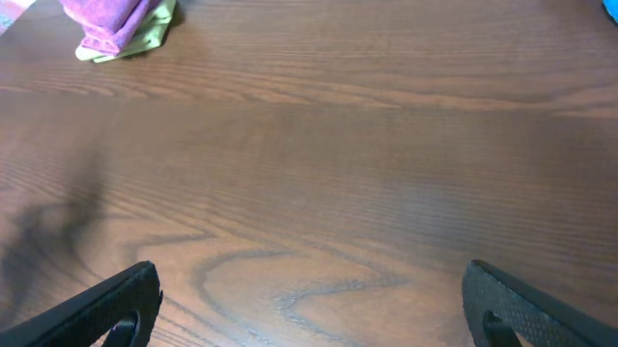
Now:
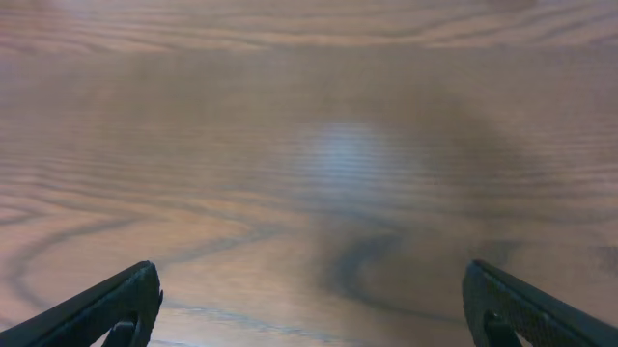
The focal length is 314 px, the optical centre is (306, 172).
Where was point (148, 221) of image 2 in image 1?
[294, 255]
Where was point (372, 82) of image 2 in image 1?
[497, 149]
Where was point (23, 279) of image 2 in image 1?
[205, 285]
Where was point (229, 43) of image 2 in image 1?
[359, 100]
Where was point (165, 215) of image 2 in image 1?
[308, 252]
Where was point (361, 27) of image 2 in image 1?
[488, 90]
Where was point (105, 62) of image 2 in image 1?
[256, 110]
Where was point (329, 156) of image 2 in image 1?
[452, 219]
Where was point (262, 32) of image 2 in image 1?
[389, 90]
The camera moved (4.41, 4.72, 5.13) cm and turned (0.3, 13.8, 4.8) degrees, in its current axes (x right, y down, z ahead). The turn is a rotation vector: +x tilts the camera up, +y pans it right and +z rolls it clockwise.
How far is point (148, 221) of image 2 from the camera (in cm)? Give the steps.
In image 1: (294, 255)
Lens distortion: small
With the camera's turn undone = (294, 255) rotated by (-0.3, -13.8, -4.8) degrees = (224, 264)
Disparity in x = 224 - 148 = 76 px
Pixels from centre = 224 - 306 = -82 px
Depth = (focal length · move right - pixels from centre · move ahead) / disparity = (314 · 4.41 - (-82) · 5.13) / 76 = (1384.74 - (-420.66)) / 76 = 1805.4 / 76 = 23.8 cm
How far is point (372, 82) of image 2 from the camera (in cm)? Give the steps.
In image 1: (497, 149)
Lens distortion: small
With the camera's turn undone = (497, 149) rotated by (-0.3, -13.8, -4.8) degrees = (403, 142)
Disparity in y = 142 - 82 = 60 px
Pixels from centre = 142 - 172 = -30 px
Depth = (focal length · move down - pixels from centre · move ahead) / disparity = (314 · 4.72 - (-30) · 5.13) / 60 = (1482.08 - (-153.9)) / 60 = 1635.98 / 60 = 27.3 cm
